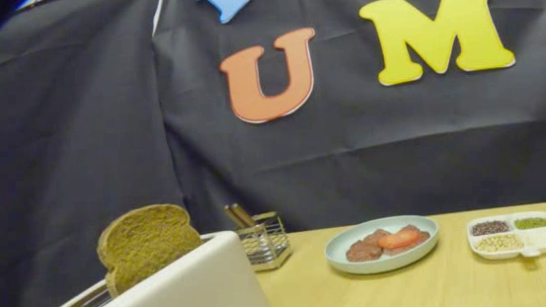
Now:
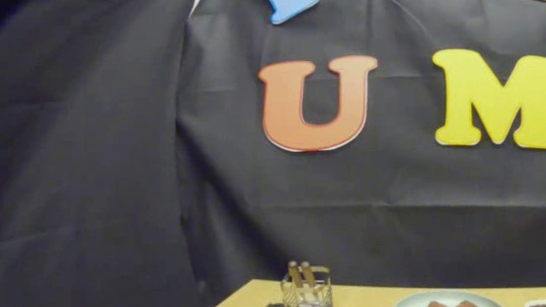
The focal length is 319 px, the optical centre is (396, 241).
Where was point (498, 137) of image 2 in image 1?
[440, 67]
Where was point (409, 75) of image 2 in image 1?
[344, 33]
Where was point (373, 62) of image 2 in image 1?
[311, 31]
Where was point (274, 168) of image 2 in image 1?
[248, 140]
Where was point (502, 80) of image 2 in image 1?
[430, 15]
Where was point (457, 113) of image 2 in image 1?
[394, 54]
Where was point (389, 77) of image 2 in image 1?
[327, 40]
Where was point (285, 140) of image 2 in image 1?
[252, 115]
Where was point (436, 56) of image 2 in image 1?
[363, 11]
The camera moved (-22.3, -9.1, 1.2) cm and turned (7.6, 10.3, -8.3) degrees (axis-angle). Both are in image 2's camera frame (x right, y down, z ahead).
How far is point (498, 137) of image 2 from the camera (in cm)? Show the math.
Match in image 1: (440, 67)
Lens distortion: too large to triangulate
Depth by eye ≈ 75.7 cm
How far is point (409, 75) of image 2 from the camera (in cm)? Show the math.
Match in image 1: (344, 33)
Lens distortion: too large to triangulate
Depth by eye ≈ 73.6 cm
